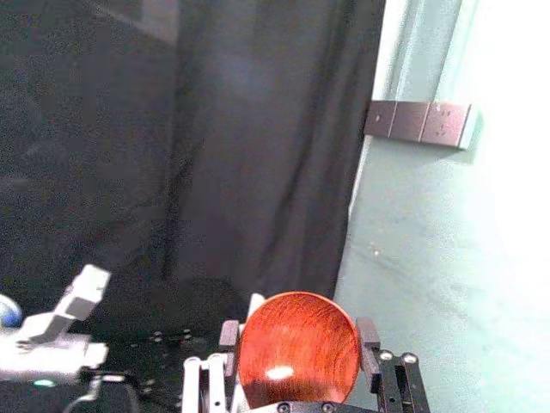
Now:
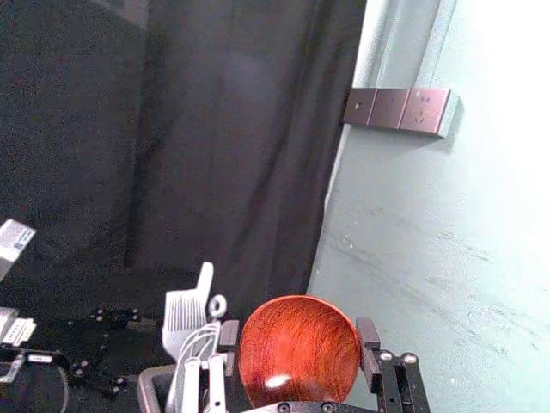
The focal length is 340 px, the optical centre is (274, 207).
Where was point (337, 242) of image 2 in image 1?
[362, 249]
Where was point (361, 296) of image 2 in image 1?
[387, 301]
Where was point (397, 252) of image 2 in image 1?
[422, 260]
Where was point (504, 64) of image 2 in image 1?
[525, 79]
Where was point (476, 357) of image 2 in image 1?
[502, 362]
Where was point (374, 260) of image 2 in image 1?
[399, 267]
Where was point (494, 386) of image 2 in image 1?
[521, 391]
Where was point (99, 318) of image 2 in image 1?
[157, 339]
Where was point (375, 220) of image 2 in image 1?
[400, 229]
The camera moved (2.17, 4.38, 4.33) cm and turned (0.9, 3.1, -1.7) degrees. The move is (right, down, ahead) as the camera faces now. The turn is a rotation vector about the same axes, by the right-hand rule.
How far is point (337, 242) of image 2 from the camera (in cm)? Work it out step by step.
Same point in image 1: (362, 249)
Lens distortion: small
Corrected for the turn = (362, 249) rotated by (-0.9, -3.1, 1.7) degrees = (341, 256)
Shift in y = 256 - 242 = 14 px
Pixels from centre = 256 - 207 = 49 px
Depth = (focal length × move down - pixels from centre × move ahead) / shift = (340 × 4.38 - 49 × 4.33) / 14 = (1489.2 - 212.17) / 14 = 1277.03 / 14 = 91.2 cm
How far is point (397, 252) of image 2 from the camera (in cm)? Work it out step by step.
Same point in image 1: (422, 260)
Lens distortion: small
Corrected for the turn = (422, 260) rotated by (-0.9, -3.1, 1.7) degrees = (399, 268)
Shift in y = 268 - 252 = 16 px
Pixels from centre = 268 - 207 = 61 px
Depth = (focal length × move down - pixels from centre × move ahead) / shift = (340 × 4.38 - 61 × 4.33) / 16 = (1489.2 - 264.13) / 16 = 1225.07 / 16 = 76.6 cm
